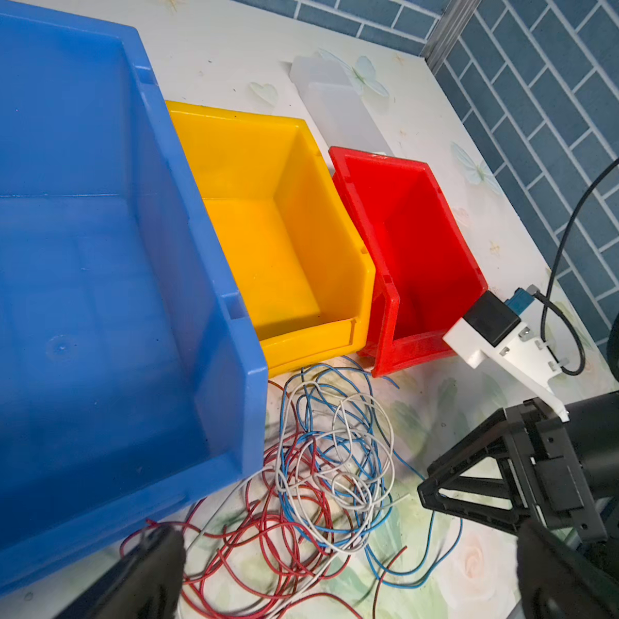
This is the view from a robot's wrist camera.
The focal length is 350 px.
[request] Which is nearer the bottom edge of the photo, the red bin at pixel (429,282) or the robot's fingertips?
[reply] The robot's fingertips are nearer the bottom of the photo than the red bin at pixel (429,282).
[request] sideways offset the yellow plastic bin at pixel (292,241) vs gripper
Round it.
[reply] Best guess: 5 cm to the left.
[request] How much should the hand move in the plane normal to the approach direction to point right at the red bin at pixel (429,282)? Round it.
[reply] Go 8 cm to the right and 3 cm down.
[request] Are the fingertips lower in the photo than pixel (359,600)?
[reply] No.
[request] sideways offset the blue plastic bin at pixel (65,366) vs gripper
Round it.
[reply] Best guess: 17 cm to the left.
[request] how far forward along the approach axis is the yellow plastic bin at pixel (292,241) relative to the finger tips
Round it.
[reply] It's 26 cm.
